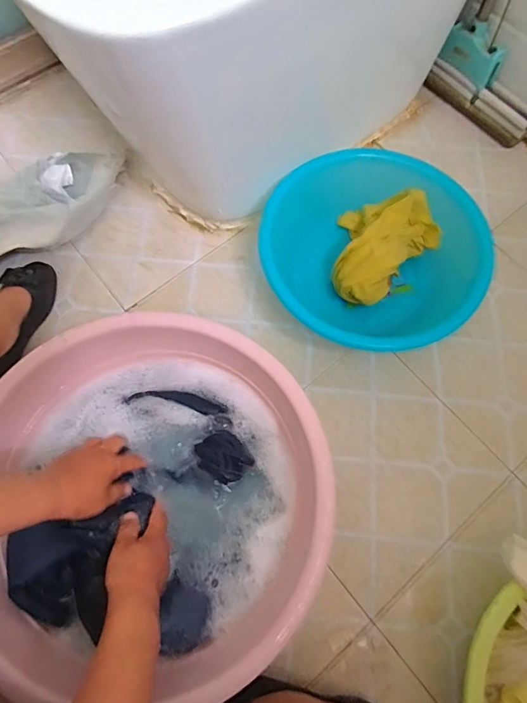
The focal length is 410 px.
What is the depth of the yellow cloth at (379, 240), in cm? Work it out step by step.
Opposite edges: (331, 273), (440, 232)
Real size ≈ 20.1 cm
Size in pixels = √((440 − 331)² + (273 − 232)²) = 116 px
Distance = focal length × real size ÷ size in pixels = 410 × 20.1 ÷ 116 = 71.0 cm
